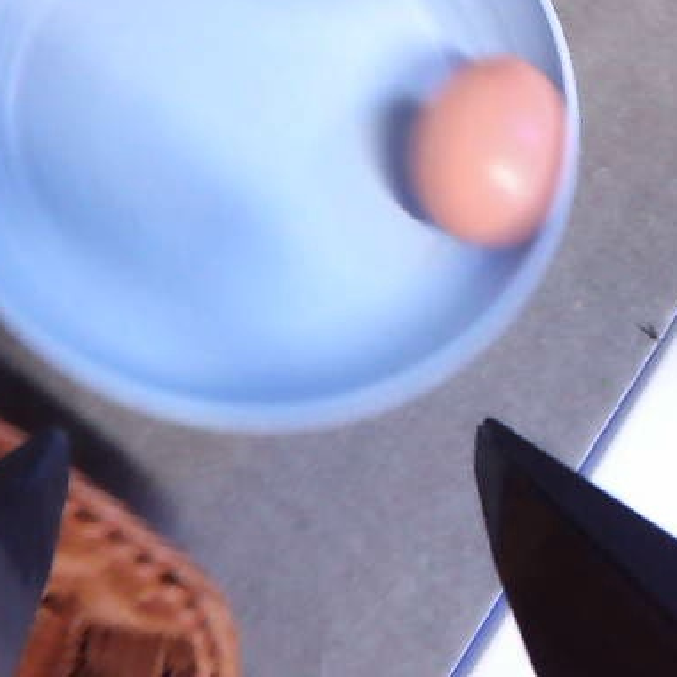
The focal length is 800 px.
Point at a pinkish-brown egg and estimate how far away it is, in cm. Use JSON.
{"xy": [487, 143], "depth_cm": 23.2}
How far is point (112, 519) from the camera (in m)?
0.230
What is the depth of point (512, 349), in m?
0.327
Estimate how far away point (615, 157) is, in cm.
35.1
